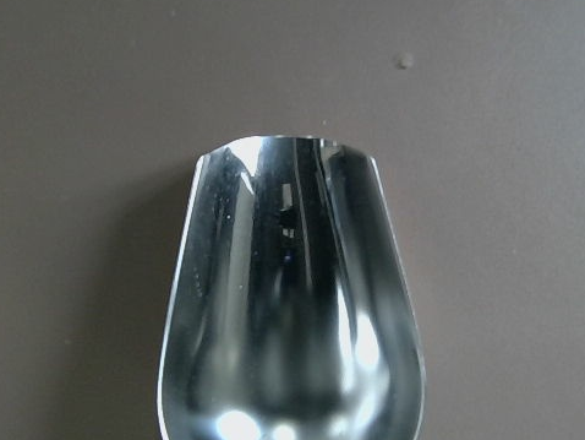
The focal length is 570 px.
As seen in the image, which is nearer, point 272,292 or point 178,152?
point 272,292

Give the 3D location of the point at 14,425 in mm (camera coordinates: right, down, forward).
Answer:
(-116, 85, 236)

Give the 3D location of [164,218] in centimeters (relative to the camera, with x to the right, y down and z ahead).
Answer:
(-5.3, 0.0, 23.5)

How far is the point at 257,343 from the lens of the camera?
0.694ft

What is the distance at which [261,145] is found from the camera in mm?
221

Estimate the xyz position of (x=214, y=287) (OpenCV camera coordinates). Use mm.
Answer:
(-29, 26, 215)

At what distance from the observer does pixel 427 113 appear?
0.239 m

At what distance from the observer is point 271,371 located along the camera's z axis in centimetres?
21.1

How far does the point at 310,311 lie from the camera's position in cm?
21.3

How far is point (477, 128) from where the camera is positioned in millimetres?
240

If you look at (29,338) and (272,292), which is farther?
(29,338)

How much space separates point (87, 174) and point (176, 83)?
0.171ft

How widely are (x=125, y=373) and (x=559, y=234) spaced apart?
195 mm

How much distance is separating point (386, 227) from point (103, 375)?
0.132 m

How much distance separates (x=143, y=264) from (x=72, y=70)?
0.084m

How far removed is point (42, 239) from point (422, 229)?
6.24 inches

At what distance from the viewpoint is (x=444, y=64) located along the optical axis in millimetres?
239

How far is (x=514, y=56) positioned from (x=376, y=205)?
0.088m

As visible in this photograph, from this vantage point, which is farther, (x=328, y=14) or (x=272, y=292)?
(x=328, y=14)

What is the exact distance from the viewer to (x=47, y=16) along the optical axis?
0.230m

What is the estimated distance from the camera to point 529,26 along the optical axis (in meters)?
0.240
